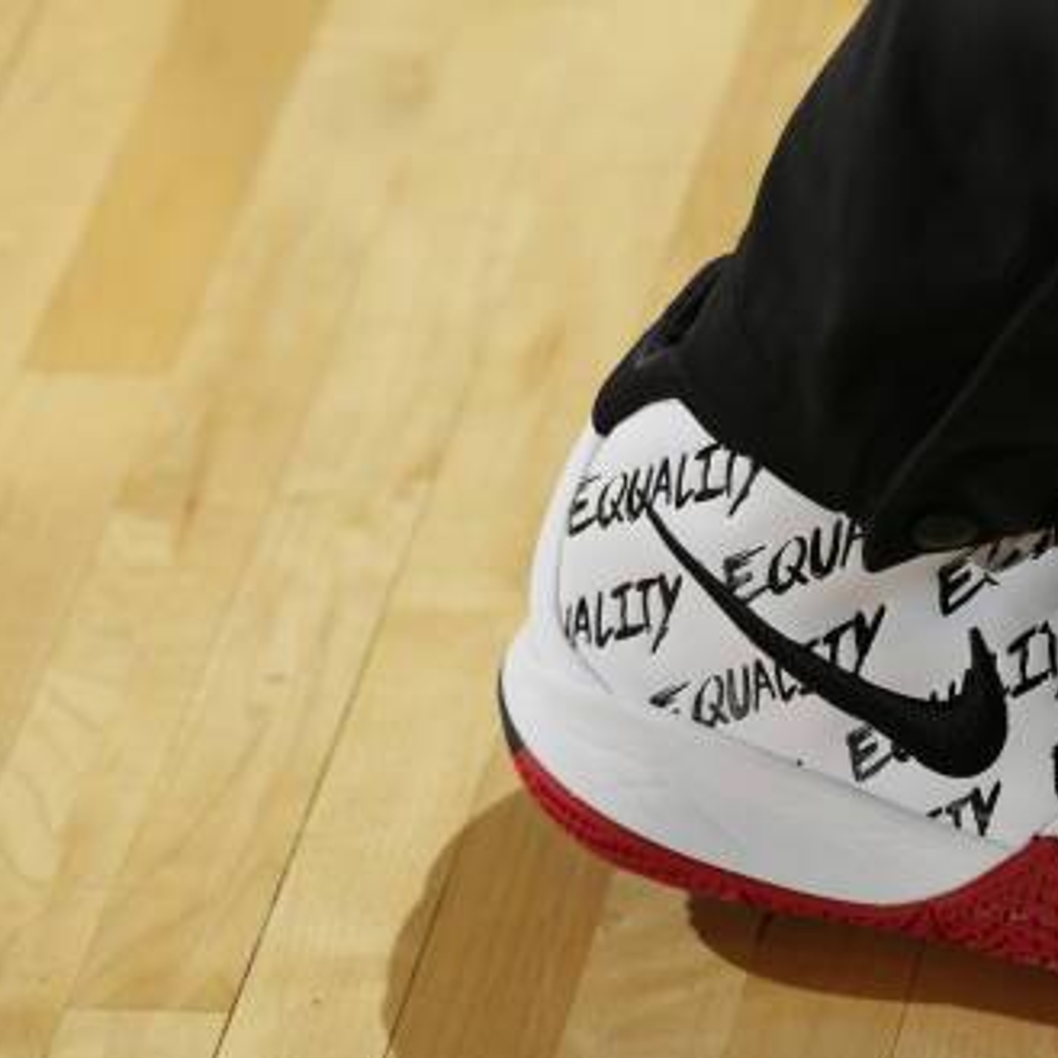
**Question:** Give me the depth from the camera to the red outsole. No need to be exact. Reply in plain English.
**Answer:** Close to 115 cm.

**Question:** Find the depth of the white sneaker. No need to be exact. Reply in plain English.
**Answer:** That's 114 cm.

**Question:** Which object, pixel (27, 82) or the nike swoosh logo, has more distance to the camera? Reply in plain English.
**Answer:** Pixel (27, 82), it's more distant.

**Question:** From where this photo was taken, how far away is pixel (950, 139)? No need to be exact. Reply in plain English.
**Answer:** About 100 cm.

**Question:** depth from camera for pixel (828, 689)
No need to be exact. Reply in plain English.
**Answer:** 113 cm, roughly.

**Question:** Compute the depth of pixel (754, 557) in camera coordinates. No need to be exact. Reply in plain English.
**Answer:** It's about 112 cm away.

